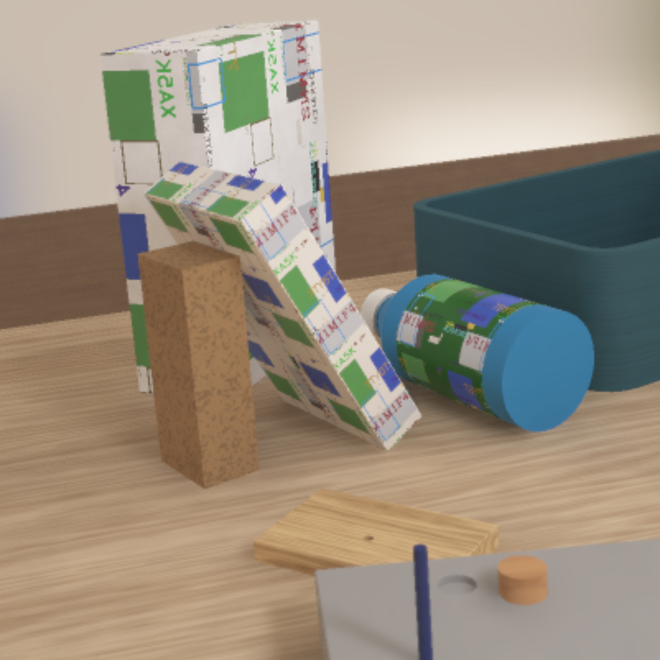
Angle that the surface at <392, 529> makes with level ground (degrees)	0
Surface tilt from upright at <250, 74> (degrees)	0
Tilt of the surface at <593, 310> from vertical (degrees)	0
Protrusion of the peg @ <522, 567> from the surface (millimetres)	10
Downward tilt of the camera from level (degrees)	18
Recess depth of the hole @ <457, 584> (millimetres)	3
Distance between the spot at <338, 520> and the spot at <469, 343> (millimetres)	143
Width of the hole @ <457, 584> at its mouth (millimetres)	14
